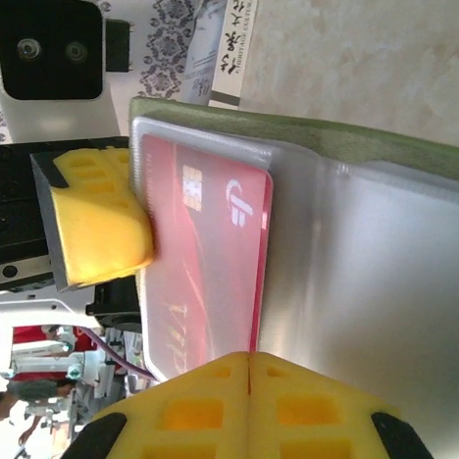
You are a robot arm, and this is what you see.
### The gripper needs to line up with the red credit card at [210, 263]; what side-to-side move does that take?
Left by 1.0 cm

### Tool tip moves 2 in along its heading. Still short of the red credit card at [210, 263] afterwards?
No

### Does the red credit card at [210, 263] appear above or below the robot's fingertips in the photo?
Above

